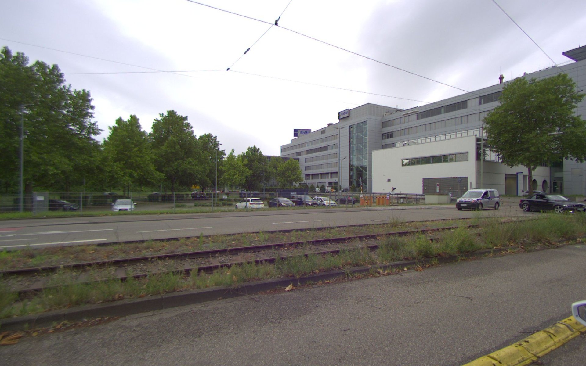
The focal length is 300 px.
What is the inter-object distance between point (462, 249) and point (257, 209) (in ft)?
51.3

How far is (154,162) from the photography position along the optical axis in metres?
57.1

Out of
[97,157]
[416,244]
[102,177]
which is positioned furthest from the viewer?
[102,177]

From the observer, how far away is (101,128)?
3704 cm

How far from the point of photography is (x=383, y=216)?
1717 cm

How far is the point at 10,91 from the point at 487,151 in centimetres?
6354

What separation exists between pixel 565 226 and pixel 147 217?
18.3m

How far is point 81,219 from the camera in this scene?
604 inches

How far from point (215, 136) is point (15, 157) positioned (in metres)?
49.5

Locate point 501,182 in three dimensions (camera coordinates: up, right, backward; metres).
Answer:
(0.56, 41.51, -60.31)

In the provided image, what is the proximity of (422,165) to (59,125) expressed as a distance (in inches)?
2190

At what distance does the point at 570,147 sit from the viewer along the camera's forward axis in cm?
3966

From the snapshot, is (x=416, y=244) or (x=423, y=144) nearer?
(x=416, y=244)

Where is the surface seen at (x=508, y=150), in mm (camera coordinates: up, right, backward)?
(4963, 31667, -44533)

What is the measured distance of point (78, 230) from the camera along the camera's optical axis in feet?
37.2

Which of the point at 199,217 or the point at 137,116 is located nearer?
the point at 199,217

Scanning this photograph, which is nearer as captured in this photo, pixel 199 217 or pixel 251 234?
pixel 251 234

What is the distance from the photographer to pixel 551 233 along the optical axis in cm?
956

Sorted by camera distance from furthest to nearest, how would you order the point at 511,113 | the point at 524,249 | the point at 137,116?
1. the point at 137,116
2. the point at 511,113
3. the point at 524,249

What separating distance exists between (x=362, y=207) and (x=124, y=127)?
3820cm

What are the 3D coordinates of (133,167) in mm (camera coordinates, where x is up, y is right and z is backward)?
(2607, -24690, -45840)

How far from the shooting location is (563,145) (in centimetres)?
4024

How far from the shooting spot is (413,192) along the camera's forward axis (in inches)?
1957
